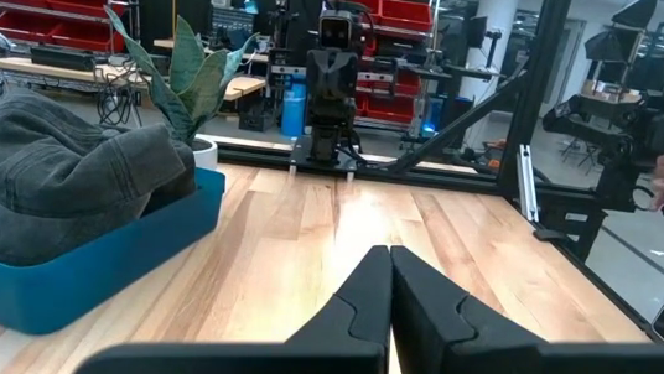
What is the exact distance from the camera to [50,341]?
311 mm

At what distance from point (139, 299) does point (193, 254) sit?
0.09 metres

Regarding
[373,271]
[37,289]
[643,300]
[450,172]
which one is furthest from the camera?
[450,172]

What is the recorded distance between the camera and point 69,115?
1.267ft

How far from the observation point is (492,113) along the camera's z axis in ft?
2.47

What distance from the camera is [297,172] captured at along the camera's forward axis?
758mm

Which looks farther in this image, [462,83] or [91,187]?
[462,83]

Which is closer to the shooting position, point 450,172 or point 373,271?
point 373,271

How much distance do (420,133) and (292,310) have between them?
4.09m

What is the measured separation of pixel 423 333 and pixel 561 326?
0.42 meters

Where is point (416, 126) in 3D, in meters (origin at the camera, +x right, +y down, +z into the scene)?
(0.918, -0.647, 4.296)

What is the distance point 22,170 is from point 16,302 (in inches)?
4.35

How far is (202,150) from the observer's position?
601mm

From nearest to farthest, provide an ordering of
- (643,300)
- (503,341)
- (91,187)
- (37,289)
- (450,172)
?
(503,341) → (37,289) → (91,187) → (643,300) → (450,172)

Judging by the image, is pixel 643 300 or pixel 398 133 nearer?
pixel 643 300

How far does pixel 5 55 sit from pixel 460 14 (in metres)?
4.00

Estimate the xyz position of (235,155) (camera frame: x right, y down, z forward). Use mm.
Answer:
(-179, -59, 767)

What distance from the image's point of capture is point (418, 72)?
4.07 m

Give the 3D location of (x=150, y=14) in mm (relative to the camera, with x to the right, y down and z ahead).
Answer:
(-2052, -1960, 4683)

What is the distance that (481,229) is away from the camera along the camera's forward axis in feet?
2.02

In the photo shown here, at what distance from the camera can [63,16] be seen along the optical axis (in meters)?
4.51

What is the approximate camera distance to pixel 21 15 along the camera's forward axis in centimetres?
454.8

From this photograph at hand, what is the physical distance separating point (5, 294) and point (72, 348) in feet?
0.20
